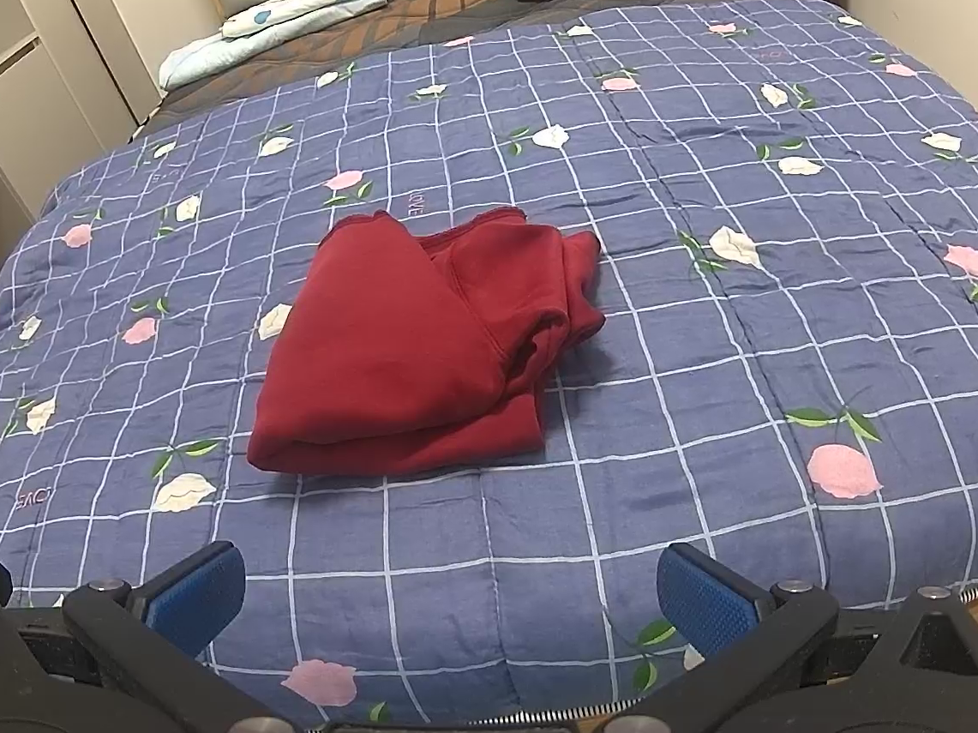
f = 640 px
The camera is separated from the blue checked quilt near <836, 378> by fifteen inches.
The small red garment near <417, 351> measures nine inches across.
